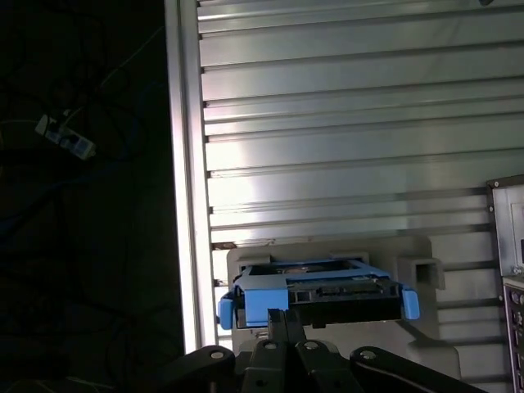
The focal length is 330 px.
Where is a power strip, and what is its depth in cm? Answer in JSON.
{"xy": [66, 137], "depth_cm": 119.1}
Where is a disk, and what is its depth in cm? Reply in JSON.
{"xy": [344, 293], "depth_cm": 19.6}
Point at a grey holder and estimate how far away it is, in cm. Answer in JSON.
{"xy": [417, 271], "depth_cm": 32.4}
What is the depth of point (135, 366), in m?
1.16
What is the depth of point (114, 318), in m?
1.17
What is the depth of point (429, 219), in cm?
34.6
